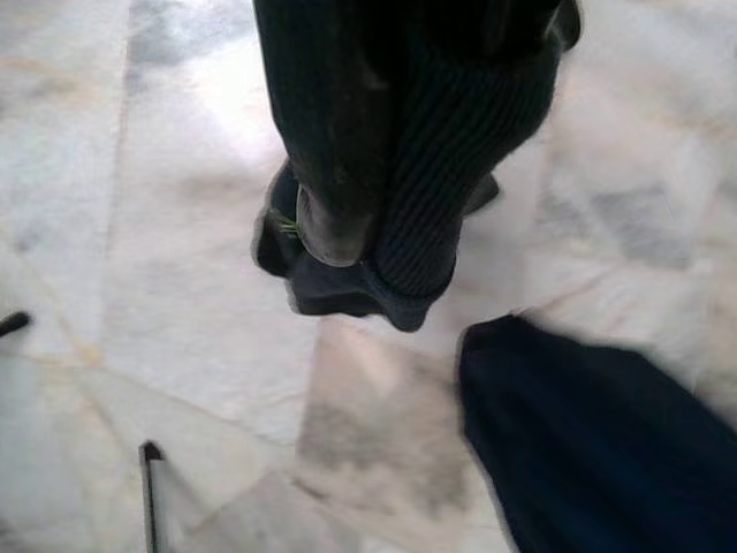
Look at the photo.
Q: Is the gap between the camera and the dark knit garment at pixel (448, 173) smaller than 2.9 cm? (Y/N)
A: N.
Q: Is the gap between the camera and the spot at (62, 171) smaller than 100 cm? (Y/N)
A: Y.
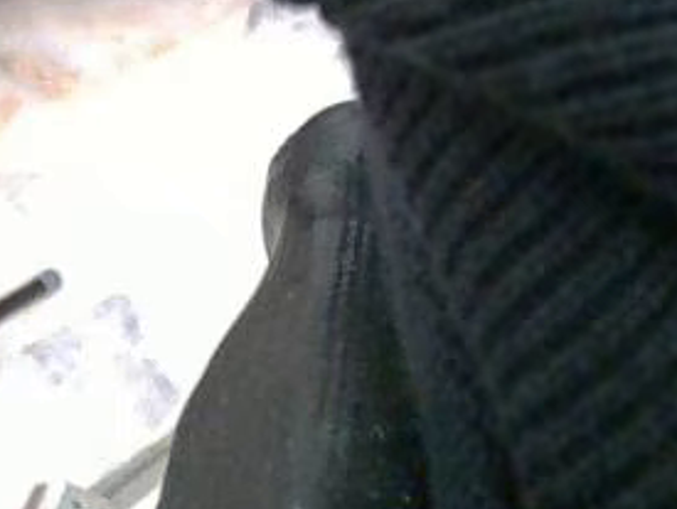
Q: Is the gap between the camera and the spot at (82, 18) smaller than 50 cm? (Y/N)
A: N.
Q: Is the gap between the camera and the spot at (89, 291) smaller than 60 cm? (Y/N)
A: N.
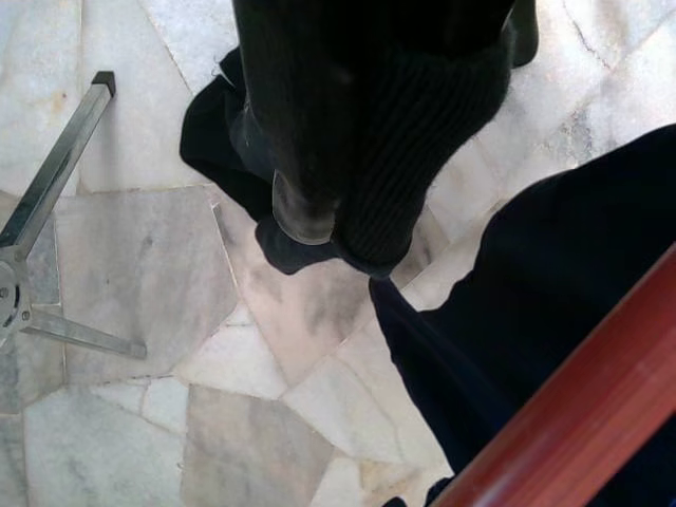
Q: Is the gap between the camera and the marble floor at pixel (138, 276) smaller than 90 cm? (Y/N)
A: Y.
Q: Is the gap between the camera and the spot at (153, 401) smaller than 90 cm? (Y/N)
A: Y.
